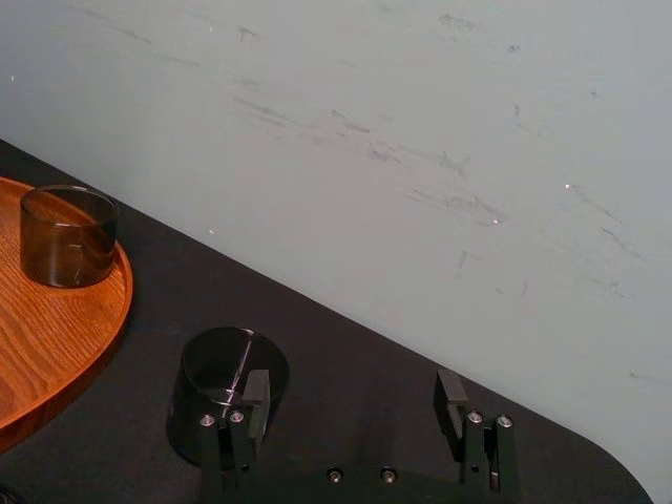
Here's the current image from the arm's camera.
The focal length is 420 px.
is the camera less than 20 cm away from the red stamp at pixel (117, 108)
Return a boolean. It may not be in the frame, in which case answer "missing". missing
Can you tell how far the round orange-brown wooden tray at pixel (42, 336) is from the camera? Give it in centimetres. A rough figure will do. Leave out the unit. It may not be in the frame, in which case answer "missing". 28
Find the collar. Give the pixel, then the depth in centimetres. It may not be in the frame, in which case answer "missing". missing
Nearer to camera: pixel (166, 470), or pixel (108, 101)? pixel (166, 470)
